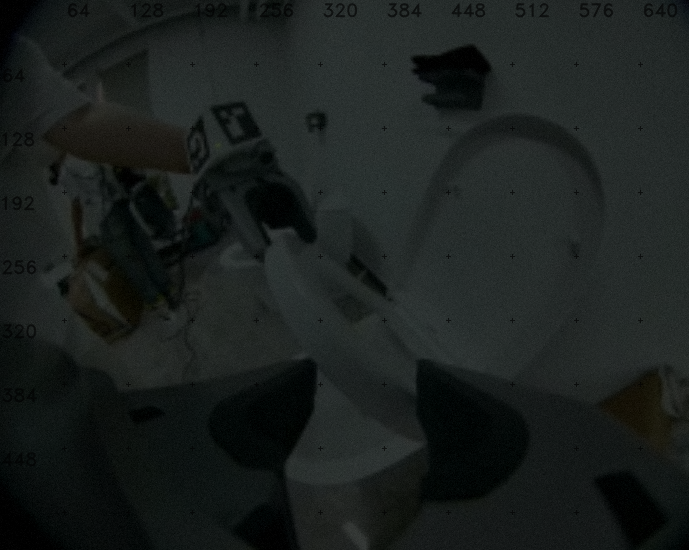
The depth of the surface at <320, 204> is 81 cm.
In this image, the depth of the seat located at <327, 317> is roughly 11 cm.
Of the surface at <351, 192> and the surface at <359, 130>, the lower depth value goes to the surface at <359, 130>.
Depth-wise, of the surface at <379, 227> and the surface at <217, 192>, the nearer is the surface at <217, 192>.
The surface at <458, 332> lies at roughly 41 cm from the camera.
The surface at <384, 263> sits 105 cm from the camera.
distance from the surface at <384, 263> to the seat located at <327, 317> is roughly 97 cm
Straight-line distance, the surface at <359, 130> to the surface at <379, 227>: 54 cm.
